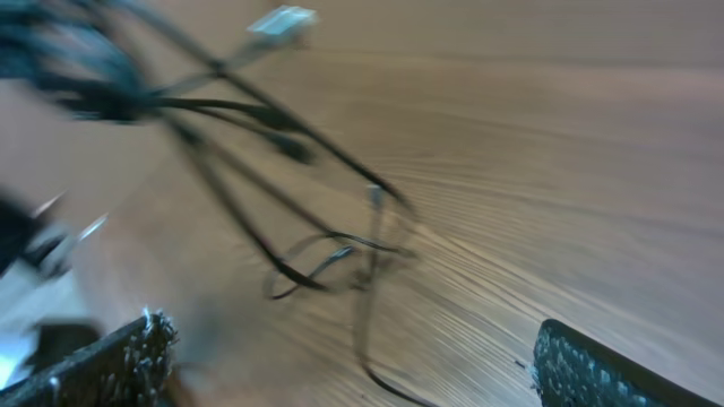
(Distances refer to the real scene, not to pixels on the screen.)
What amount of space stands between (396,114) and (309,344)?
16.88 inches

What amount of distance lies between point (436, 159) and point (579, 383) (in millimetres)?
504

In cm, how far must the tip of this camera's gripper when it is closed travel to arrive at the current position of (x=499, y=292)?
34.4

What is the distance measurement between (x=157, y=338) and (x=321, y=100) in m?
0.791

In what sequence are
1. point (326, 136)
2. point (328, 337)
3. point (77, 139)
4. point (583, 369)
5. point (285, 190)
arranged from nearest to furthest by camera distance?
point (583, 369) < point (328, 337) < point (285, 190) < point (326, 136) < point (77, 139)

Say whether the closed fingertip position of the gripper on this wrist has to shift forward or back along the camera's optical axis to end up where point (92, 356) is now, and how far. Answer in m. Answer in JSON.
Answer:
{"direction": "back", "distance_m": 0.025}

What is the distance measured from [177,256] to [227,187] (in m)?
0.164

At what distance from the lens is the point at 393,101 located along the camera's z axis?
2.344ft

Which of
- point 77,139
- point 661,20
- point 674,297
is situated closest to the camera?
point 674,297

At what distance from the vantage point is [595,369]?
0.072 metres

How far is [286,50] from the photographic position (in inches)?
43.60

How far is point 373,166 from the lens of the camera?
0.611 m

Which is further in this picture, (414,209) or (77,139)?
(77,139)

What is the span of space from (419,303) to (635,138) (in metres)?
0.341

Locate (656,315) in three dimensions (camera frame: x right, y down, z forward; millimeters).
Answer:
(269, 104, 328)

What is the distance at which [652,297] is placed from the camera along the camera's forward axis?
0.338m

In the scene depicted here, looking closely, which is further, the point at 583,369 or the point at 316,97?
the point at 316,97

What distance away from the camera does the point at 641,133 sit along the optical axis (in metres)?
0.455

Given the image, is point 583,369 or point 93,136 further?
point 93,136

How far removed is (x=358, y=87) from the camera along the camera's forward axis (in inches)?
31.53

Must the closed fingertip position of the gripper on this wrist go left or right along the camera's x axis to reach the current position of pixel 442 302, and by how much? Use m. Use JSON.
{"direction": "right", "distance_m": 0.095}

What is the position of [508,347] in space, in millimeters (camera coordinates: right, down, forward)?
(147, 144, 358)

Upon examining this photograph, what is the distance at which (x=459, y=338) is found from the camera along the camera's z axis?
381 millimetres

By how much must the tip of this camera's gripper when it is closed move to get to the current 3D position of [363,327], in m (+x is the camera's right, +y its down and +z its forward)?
(0.006, 0.113, 0.336)

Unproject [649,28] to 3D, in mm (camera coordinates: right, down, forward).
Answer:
(396, -235, 495)

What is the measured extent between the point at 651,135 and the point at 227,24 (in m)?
0.940

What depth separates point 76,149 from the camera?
794 millimetres
